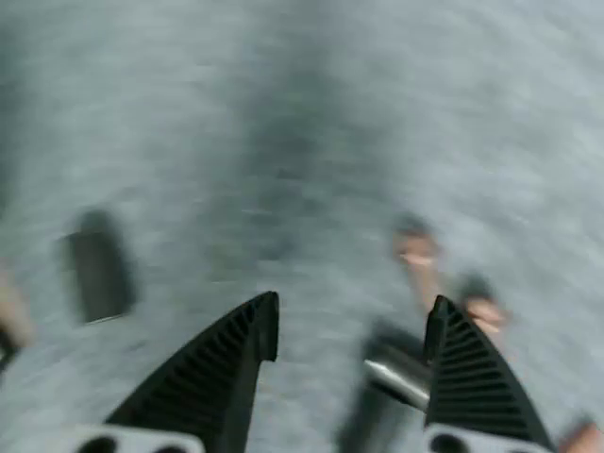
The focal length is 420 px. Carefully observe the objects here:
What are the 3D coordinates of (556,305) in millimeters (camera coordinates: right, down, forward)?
(106, 34, 186)

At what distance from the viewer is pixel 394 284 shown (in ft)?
0.59

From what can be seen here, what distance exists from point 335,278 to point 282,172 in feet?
0.17

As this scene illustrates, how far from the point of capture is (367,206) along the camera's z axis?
0.18 meters

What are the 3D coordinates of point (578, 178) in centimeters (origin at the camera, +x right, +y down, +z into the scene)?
(12.0, -2.2, 19.3)

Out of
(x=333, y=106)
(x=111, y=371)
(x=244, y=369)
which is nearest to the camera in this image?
(x=244, y=369)

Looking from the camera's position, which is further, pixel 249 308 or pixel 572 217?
pixel 572 217

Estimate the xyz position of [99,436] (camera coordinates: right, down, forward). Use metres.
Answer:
(-0.035, 0.035, 0.071)

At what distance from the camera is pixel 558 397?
0.593 ft

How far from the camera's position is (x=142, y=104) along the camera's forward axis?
0.591ft

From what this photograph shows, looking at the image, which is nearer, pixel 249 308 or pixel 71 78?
pixel 249 308

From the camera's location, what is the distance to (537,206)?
0.19 meters

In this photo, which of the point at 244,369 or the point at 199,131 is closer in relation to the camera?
the point at 244,369

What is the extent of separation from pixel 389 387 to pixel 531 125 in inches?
5.21

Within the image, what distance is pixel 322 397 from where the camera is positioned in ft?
0.56

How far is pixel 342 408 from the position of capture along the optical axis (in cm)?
17.2

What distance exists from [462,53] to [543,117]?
0.154 feet

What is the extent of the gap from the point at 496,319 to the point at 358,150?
0.09 m

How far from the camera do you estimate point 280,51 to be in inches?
7.41

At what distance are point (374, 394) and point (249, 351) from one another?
8.3 cm

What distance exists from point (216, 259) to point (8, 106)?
10.6cm

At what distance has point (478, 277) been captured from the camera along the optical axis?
0.605ft

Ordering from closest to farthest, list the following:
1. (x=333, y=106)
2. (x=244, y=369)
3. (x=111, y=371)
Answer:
1. (x=244, y=369)
2. (x=111, y=371)
3. (x=333, y=106)
